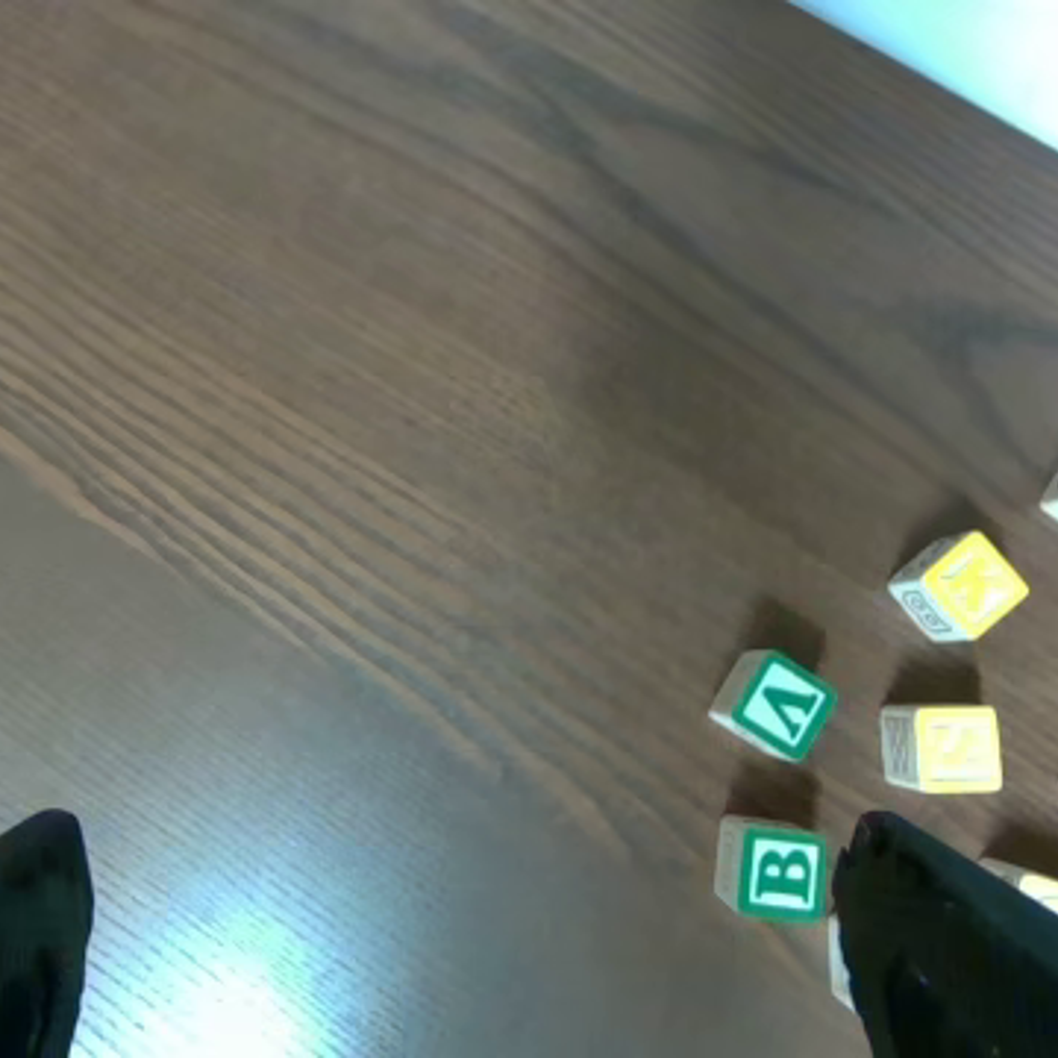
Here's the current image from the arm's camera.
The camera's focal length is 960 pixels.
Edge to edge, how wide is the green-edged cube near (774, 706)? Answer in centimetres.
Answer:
3.6 cm
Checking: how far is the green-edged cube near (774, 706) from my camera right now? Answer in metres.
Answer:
0.345 m
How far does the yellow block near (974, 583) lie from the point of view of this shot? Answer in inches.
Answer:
13.8 in
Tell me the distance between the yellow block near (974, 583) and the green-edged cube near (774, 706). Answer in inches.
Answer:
3.5 in
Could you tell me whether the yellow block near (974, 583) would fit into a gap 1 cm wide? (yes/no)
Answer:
no
